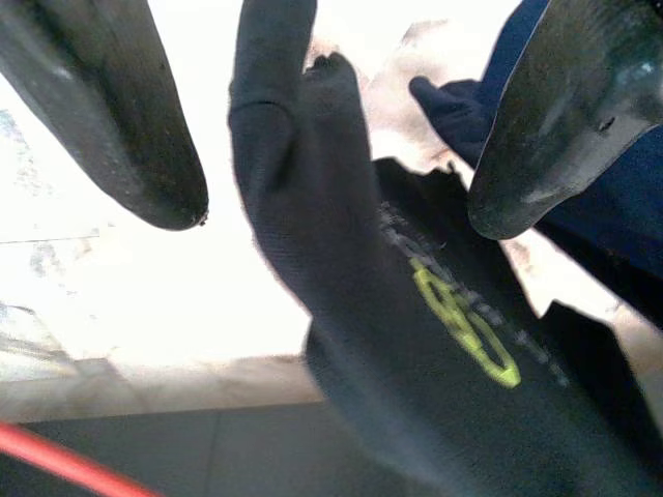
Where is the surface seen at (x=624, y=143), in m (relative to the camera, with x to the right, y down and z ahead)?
(0.044, -0.017, 0.063)

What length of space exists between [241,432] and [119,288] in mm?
414

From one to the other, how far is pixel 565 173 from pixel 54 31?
0.261 ft

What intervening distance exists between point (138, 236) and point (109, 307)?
0.212 metres

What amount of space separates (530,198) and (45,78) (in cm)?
8.3

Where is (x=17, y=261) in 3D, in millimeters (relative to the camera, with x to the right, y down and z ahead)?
(-665, 18, 857)

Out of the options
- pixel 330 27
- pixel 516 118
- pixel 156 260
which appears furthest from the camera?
pixel 156 260

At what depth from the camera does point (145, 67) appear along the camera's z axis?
2.65 inches

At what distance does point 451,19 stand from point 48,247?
0.878 metres

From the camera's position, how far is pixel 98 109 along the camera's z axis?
2.33 inches

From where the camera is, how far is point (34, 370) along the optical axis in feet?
3.363

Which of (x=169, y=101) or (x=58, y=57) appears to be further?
(x=169, y=101)

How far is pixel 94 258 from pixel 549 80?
96.4cm

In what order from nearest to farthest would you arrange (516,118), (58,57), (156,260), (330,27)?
(58,57)
(516,118)
(330,27)
(156,260)

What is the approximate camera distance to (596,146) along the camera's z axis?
6.3 centimetres

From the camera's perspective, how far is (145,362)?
1039 mm

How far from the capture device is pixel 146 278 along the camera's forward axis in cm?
90.1

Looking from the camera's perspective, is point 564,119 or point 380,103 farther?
point 380,103

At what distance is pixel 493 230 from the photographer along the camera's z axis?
98 mm

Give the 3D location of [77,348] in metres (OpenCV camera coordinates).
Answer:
(-0.625, 0.233, 0.996)

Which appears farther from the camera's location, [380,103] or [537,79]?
[380,103]

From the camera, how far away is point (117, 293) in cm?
91.6

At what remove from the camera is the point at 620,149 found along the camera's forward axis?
0.064 metres
